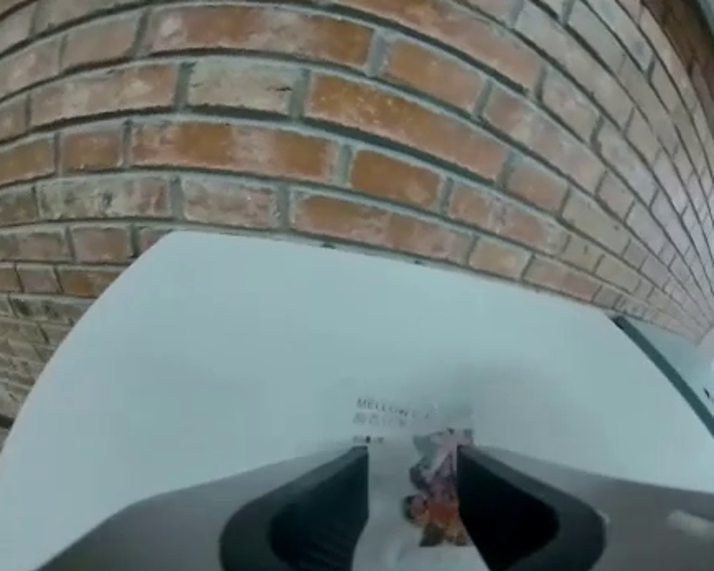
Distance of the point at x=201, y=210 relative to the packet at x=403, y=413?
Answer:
28.3 cm
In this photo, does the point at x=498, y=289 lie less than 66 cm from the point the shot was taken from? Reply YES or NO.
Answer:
YES
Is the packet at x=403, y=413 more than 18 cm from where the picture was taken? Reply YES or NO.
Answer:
NO
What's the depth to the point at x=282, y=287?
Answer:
21.1 cm
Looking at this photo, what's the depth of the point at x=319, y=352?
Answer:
15.8 cm
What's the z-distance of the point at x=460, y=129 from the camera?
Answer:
24.1 cm
